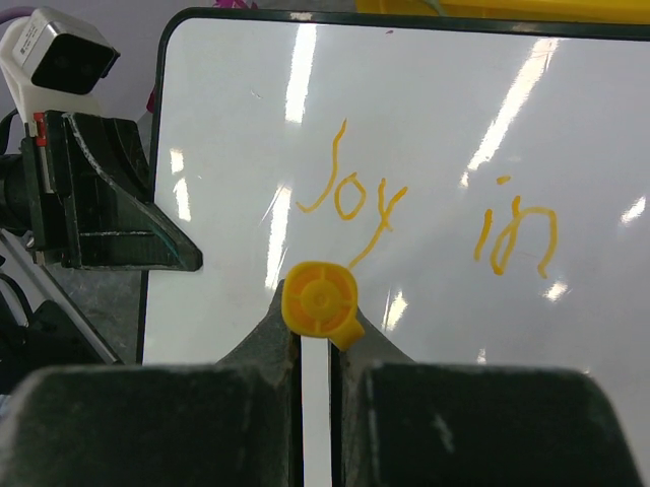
Point <289, 202> sits deeper in the scene than point <456, 236>, by 0.033 m.
In this image, the depth of point <630, 350> is roughly 0.167 m.
Looking at point <526, 152> and point <24, 361>, the one further back is point <24, 361>.
Between point <354, 151> and point <456, 236>, the distance is 0.066 m.
Seen from the camera, point <354, 151> lies at a depth of 0.204 m.
